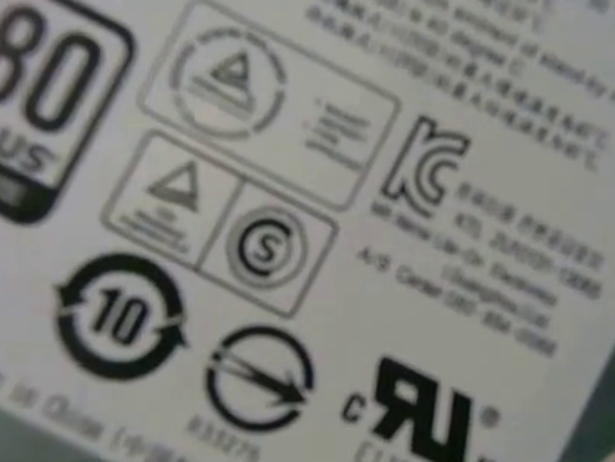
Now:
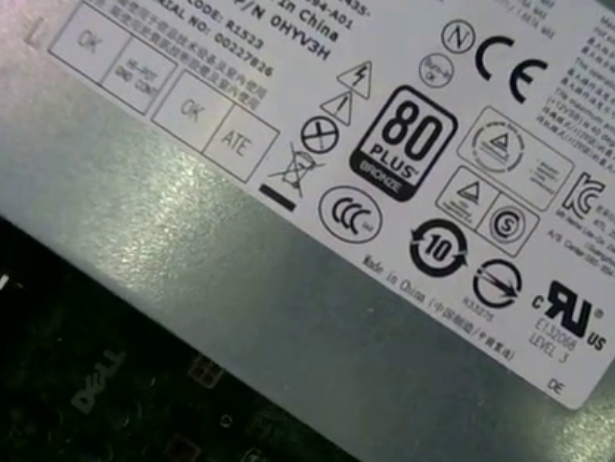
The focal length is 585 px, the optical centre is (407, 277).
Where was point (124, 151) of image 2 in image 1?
out of view
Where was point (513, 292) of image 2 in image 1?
[298, 394]
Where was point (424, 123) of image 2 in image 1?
[60, 50]
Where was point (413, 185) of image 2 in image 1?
[50, 186]
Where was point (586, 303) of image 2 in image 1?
[459, 397]
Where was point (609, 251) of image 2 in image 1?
[497, 280]
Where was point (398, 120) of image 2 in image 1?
[3, 49]
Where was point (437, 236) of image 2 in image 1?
[115, 292]
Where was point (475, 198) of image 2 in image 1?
[191, 199]
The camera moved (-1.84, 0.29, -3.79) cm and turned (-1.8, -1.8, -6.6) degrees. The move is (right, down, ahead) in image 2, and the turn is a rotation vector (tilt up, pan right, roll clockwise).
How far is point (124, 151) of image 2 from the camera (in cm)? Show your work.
Same point in image 1: out of view, so can't triangulate
Depth by eye ≈ 6.9 cm
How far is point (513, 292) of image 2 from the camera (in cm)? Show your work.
Same point in image 1: (298, 394)
Lens distortion: small
Corrected for the turn = (298, 394) rotated by (1.8, 1.8, 6.6) degrees = (306, 362)
Disparity in x = 306 - 513 = -207 px
Pixels from centre = 306 - 407 = -101 px
Depth = (focal length × move right - pixels from centre × move ahead) / disparity = (585 × (-1.84) - (-101) × (-3.79)) / (-207) = (-1076.4 - 382.79) / (-207) = -1459.19 / (-207) = 7.0 cm
